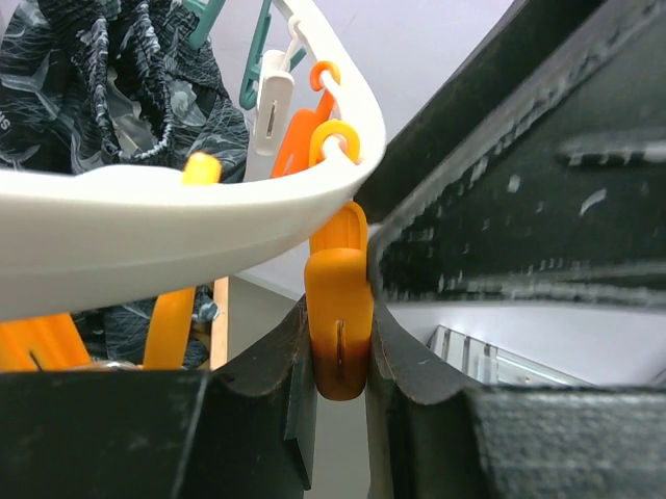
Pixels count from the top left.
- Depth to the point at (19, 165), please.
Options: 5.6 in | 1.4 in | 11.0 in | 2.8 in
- 11.0 in
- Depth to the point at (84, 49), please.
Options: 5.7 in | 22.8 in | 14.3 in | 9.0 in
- 9.0 in
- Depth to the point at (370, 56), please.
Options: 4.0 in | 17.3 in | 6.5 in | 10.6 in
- 17.3 in
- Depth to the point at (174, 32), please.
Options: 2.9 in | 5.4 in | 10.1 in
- 10.1 in
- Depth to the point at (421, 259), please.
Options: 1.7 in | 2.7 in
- 2.7 in
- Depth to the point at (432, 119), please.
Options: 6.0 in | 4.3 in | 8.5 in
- 4.3 in
